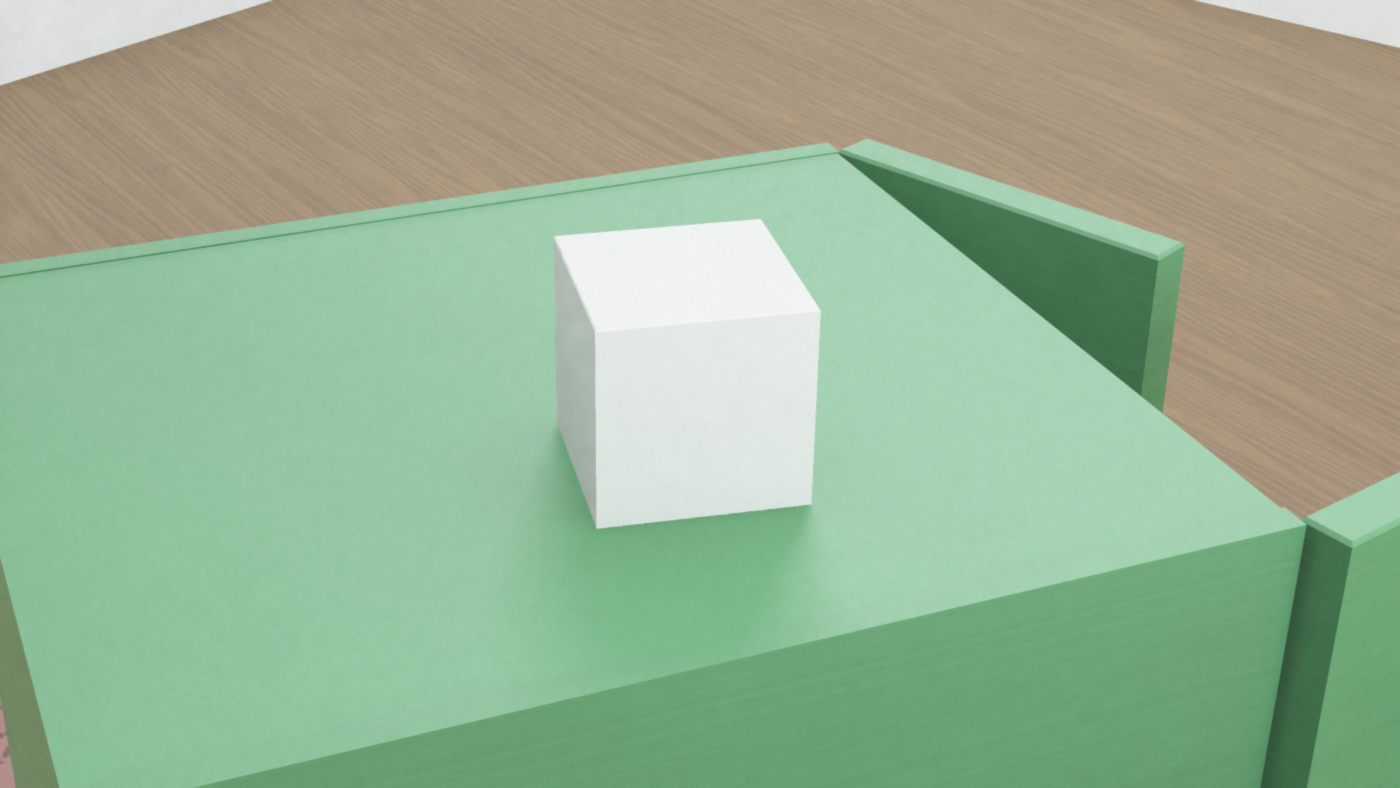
### From the camera, how far is the cube at (685, 372)? Use a full sentence.
From the viewpoint of this photo, the cube at (685, 372) is 44.4 cm away.

### Camera distance of the spot at (421, 116)? Tell me briefly.
The depth of the spot at (421, 116) is 316.5 cm.

### Please determine how far apart the cube at (685, 372) and the spot at (398, 134) are. Use a full sentence.
The segment joining the cube at (685, 372) and the spot at (398, 134) has a length of 271.7 cm.

